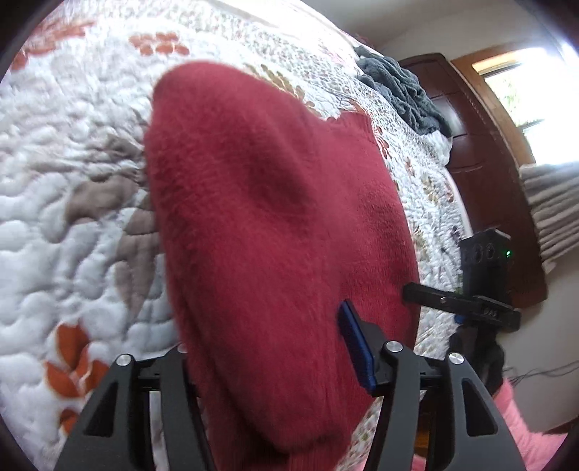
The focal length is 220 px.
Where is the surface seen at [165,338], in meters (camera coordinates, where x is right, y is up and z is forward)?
(-0.066, -0.049, 0.098)

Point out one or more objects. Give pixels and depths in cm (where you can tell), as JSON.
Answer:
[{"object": "pink sleeve", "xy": [525, 435]}, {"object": "red sweater", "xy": [275, 225], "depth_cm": 8.7}, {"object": "dark wooden dresser", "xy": [481, 152]}, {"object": "quilted bed", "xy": [72, 181]}]

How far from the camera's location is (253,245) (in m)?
0.078

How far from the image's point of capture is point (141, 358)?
8.5cm

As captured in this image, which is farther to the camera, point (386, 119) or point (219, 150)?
point (386, 119)

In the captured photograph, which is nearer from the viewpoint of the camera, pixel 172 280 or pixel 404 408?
pixel 404 408

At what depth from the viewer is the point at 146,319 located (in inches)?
3.69

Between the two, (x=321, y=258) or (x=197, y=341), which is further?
(x=321, y=258)

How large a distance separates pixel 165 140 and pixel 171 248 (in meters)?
0.040

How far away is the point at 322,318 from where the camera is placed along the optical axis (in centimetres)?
9.2

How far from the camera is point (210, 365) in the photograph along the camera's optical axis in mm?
67

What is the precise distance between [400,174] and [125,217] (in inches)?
18.52

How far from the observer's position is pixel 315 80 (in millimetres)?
339

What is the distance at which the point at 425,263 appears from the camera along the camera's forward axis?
382 mm

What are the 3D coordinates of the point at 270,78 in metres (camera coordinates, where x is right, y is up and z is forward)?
(-0.026, 0.234, 0.245)

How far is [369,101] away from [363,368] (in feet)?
2.008

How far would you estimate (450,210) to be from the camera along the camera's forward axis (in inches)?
25.60

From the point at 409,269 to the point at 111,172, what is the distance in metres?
0.238
